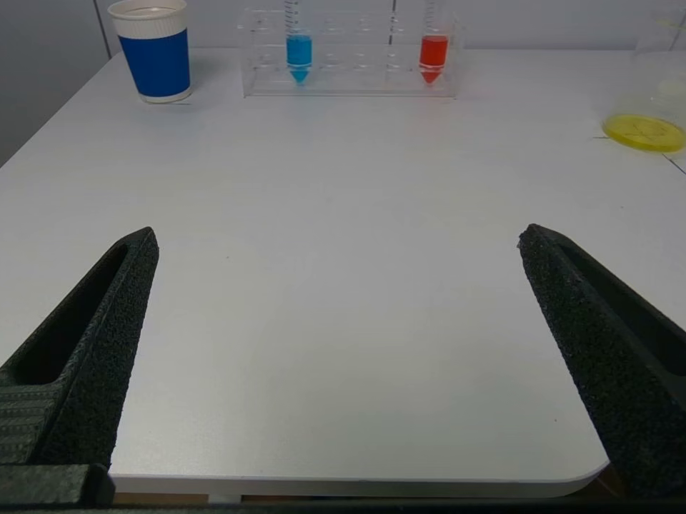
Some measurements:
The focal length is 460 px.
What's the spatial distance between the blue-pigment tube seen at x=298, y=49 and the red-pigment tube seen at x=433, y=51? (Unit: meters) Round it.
Looks like 0.15m.
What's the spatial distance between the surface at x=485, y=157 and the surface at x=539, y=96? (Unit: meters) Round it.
Looks like 0.17m.
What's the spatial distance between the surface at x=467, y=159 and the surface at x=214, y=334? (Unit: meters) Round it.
Looks like 0.28m.
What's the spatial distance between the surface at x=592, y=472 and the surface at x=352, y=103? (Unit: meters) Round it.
Looks like 0.40m.
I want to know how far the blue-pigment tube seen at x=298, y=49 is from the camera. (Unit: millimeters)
Its depth is about 492mm.
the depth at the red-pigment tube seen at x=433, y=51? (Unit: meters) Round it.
Depth: 0.51m.
